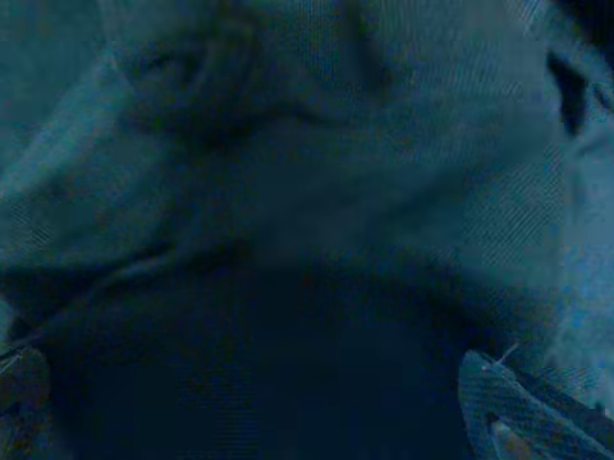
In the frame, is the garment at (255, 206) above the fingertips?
Yep.
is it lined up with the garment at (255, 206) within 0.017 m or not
Nope.
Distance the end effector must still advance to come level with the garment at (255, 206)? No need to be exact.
Roughly 0.03 m.
